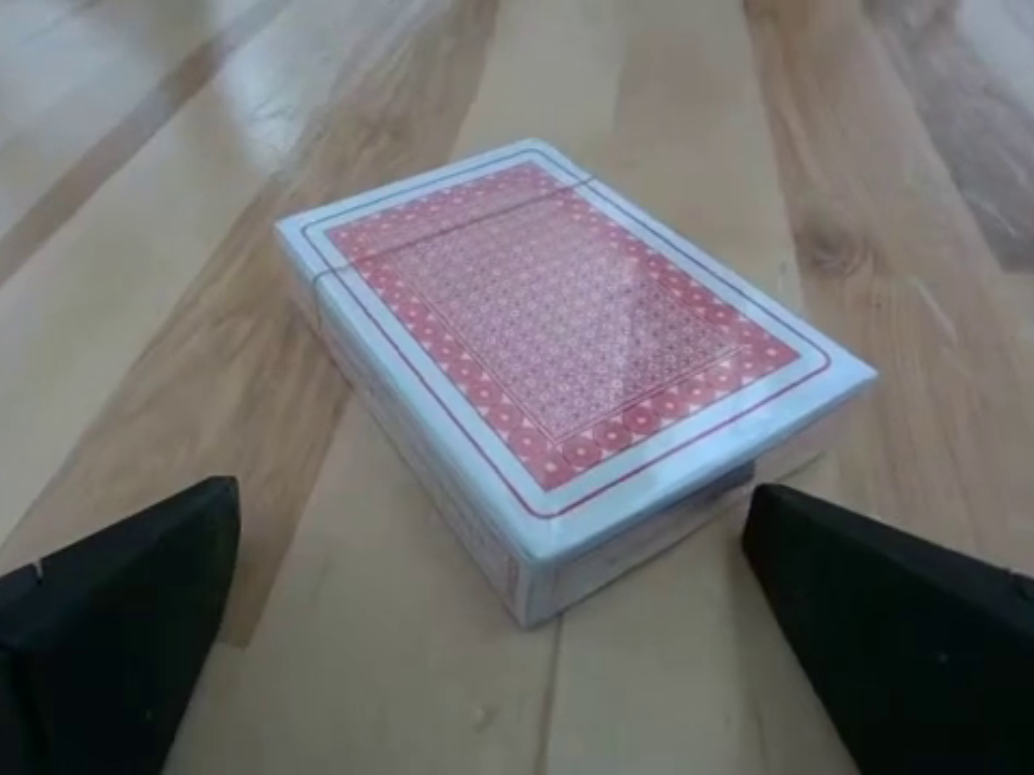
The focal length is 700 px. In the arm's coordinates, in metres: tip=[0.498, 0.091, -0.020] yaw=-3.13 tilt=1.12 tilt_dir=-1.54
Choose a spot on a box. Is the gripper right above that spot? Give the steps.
Box: at (593, 386)
Where the gripper would land: (502, 508)
Gap right in the picture ~ 0.010 m
Gap up in the picture ~ 0.001 m
Picture right, in the arm's axes = (cos(yaw), sin(yaw)) = (cos(-3.13), sin(-3.13)) = (-1.000, -0.012)
Picture up, in the arm's axes = (-sin(yaw), cos(yaw)) = (0.012, -1.000)
Move = gap right * picture right + gap up * picture up = 0.010 * (-1.000, -0.012) + 0.001 * (0.012, -1.000) = (-0.010, -0.001) m
New position = tip + move = (0.498, 0.091) + (-0.010, -0.001) = (0.488, 0.090) m
Length of the move = sqrt((-0.010)**2 + (-0.001)**2) = 0.010 m
Lined up (within 0.02 m)? 0.010 < 0.02, so yes
